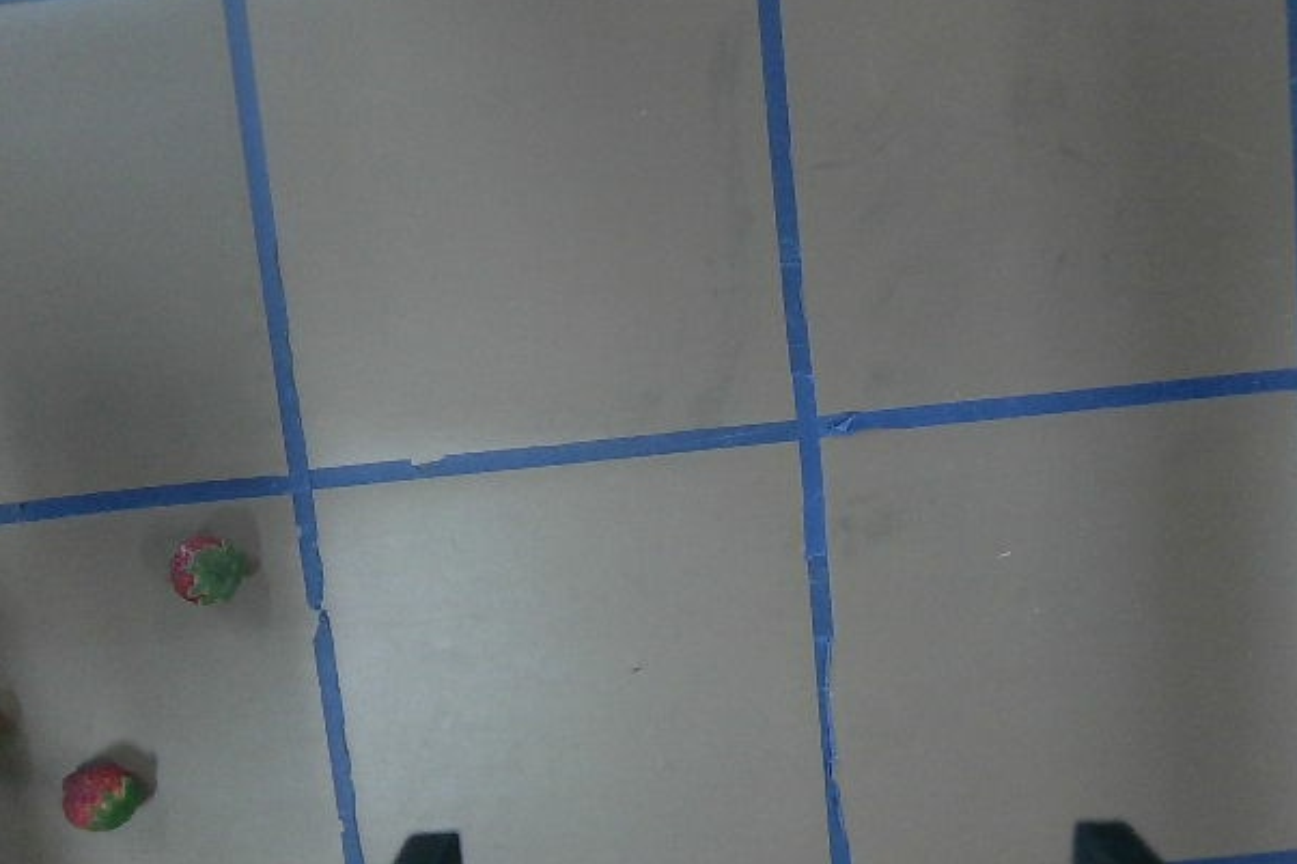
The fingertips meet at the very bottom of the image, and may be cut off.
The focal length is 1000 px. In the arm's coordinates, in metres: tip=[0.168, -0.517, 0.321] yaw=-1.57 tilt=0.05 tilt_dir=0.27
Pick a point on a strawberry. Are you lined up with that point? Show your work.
Strawberry: pixel (205, 567)
Where the gripper would land: (726, 570)
Gap right in the picture ≈ -0.240 m
Gap up in the picture ≈ 0.009 m
Picture right, in the arm's axes = (cos(yaw), sin(yaw)) = (cos(-1.57), sin(-1.57)) = (0.001, -1.000)
Picture up, in the arm's axes = (-sin(yaw), cos(yaw)) = (1.000, 0.001)
Move = gap right * picture right + gap up * picture up = -0.240 * (0.001, -1.000) + 0.009 * (1.000, 0.001) = (0.009, 0.240) m
Goal = tip + move = (0.168, -0.517) + (0.009, 0.240) = (0.177, -0.277) m
Distance to move = sqrt(0.009^2 + 0.240^2) = 0.240 m
Lined up (within 0.02 m)? 0.240 >= 0.02, so no
